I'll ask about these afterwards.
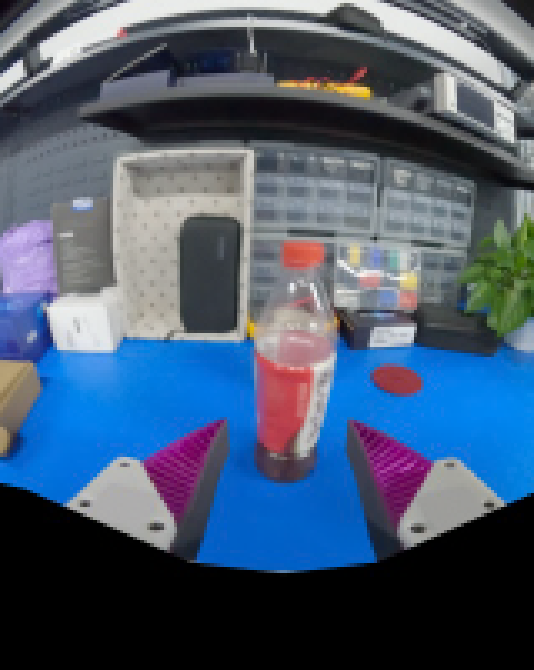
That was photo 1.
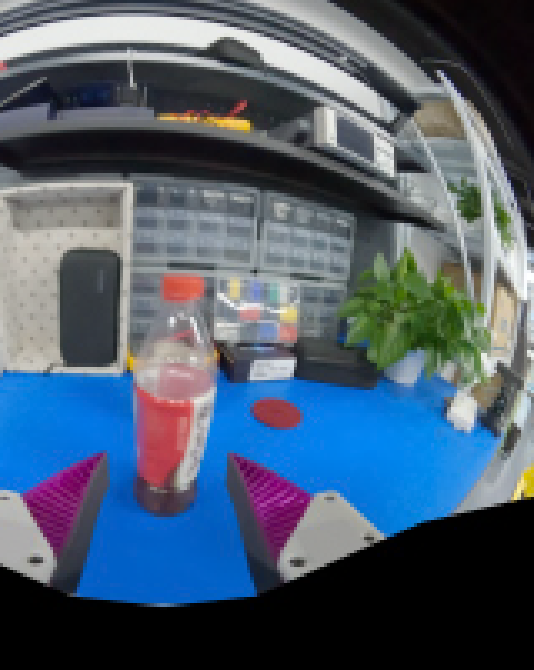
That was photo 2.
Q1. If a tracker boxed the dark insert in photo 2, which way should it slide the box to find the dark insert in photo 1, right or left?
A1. Right

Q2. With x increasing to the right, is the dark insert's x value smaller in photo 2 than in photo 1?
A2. Yes

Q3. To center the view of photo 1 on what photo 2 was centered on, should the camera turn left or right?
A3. Right

